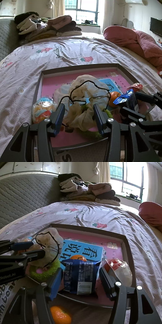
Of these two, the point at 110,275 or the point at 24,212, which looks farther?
the point at 24,212

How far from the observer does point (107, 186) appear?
0.837 metres

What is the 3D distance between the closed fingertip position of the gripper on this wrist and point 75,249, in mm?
95

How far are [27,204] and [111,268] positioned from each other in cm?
97.0

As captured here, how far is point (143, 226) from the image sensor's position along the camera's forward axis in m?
0.373

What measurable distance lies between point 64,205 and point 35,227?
475mm

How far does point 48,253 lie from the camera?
13.9cm

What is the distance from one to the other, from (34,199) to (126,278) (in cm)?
107.2

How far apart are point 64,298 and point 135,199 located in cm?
316.8

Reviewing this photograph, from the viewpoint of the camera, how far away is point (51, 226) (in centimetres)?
31.3

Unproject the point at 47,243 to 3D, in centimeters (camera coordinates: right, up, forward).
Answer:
(-6.6, -0.1, 14.2)

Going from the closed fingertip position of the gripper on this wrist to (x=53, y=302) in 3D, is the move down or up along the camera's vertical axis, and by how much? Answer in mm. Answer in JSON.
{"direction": "down", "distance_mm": 60}

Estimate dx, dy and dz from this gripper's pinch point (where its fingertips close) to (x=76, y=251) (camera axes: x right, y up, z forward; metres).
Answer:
(-0.015, 0.024, 0.081)

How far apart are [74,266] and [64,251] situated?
0.103 metres

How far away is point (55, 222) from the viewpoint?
14.64 inches

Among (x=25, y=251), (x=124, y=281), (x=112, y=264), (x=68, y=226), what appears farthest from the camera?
(x=68, y=226)

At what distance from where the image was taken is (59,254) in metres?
0.148

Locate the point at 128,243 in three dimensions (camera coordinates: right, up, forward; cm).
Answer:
(14.0, 0.1, 19.8)

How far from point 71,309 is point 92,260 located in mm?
121

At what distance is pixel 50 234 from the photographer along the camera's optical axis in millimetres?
147

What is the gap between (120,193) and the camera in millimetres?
2170

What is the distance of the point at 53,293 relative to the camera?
2.58 inches

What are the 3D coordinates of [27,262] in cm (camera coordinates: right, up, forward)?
(-8.1, -2.7, 9.3)

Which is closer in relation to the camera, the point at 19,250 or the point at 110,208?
the point at 19,250

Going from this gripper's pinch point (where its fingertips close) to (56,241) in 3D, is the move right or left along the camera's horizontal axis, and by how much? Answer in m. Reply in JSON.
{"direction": "left", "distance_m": 0.050}

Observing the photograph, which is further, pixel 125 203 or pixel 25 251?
pixel 125 203

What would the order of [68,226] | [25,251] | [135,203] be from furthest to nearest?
[135,203]
[68,226]
[25,251]
